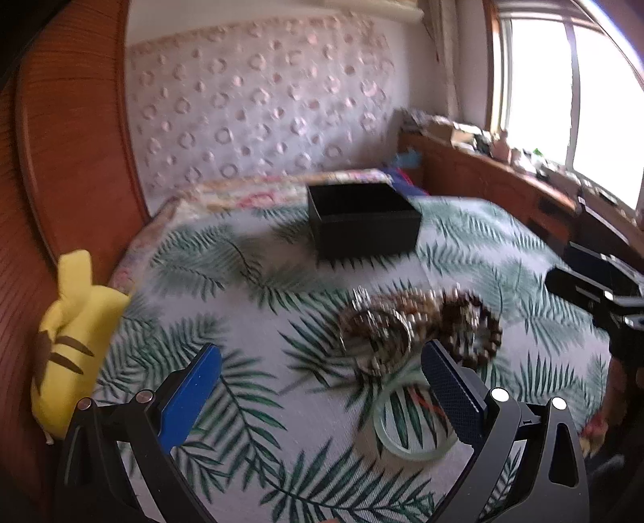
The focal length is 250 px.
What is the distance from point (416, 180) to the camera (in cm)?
183.0

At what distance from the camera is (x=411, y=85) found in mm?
1721

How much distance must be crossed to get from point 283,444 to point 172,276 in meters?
0.246

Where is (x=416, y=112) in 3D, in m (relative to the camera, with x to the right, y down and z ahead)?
(0.860, -1.468, 1.783)

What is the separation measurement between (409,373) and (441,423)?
0.051m

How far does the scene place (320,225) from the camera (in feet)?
0.854

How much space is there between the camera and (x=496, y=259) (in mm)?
298

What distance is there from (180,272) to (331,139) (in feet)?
6.741

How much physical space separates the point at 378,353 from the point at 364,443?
0.078 m

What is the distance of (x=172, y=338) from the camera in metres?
0.206

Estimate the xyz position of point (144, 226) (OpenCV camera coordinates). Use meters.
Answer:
(-0.910, -0.244, 1.016)

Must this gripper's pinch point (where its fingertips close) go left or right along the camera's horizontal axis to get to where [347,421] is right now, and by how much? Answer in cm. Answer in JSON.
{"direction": "right", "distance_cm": 1.9}

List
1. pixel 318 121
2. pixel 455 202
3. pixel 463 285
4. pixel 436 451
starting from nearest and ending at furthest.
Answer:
pixel 436 451, pixel 463 285, pixel 455 202, pixel 318 121

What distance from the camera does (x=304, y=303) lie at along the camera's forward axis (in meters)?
0.244

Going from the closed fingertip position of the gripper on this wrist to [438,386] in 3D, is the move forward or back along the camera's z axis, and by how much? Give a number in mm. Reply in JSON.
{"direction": "back", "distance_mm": 44}

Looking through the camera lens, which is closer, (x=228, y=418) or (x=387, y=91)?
(x=228, y=418)

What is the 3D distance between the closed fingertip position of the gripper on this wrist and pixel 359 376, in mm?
75

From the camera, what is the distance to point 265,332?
21.7cm

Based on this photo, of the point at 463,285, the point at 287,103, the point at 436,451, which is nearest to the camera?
the point at 436,451

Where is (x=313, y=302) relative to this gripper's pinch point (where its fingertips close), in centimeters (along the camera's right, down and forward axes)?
(-0.8, -0.6, 11.5)

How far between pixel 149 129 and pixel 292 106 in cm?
124.7

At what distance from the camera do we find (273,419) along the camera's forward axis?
0.504 ft

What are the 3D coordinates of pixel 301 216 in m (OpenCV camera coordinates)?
(-0.032, -0.092, 0.393)

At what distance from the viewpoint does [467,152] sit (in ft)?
4.390

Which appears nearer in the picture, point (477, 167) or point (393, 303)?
point (393, 303)

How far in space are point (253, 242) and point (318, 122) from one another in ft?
6.406
